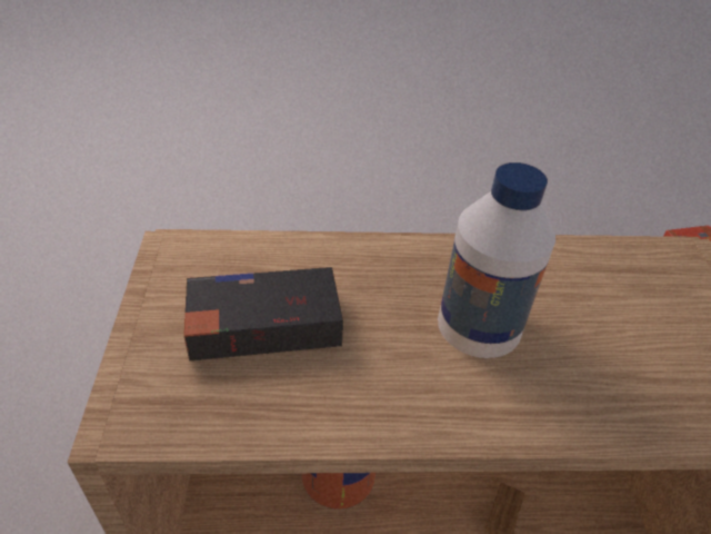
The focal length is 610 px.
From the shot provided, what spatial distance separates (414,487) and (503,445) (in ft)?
0.882

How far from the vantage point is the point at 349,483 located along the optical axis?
1.807ft

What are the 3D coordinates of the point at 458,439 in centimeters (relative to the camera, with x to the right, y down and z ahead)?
(6.2, 10.5, 36.7)

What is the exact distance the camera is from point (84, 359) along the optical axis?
721 mm

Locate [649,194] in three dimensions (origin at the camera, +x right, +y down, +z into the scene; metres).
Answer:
(0.501, -0.124, 1.032)

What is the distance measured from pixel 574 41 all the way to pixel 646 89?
260 millimetres

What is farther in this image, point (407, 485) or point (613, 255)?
point (407, 485)

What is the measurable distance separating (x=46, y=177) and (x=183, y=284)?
0.667 meters

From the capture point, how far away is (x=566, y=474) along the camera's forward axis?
62.7 centimetres

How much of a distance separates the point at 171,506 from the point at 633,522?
44.0 cm

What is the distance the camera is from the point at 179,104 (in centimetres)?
117.7

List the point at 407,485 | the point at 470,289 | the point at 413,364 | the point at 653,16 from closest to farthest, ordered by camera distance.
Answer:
1. the point at 470,289
2. the point at 413,364
3. the point at 407,485
4. the point at 653,16

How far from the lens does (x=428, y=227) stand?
0.936 metres

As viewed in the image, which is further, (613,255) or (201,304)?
(613,255)

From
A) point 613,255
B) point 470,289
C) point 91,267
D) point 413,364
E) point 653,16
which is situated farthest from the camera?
point 653,16

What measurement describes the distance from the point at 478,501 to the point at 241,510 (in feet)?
0.761

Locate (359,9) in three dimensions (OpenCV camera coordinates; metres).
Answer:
(0.010, -0.673, 1.584)

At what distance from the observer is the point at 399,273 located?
0.472 metres

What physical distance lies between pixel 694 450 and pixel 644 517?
0.878 feet

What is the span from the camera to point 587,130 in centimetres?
117.9

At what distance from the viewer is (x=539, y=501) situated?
23.78 inches

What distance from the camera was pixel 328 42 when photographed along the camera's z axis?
142.1 centimetres

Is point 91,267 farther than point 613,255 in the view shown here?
Yes
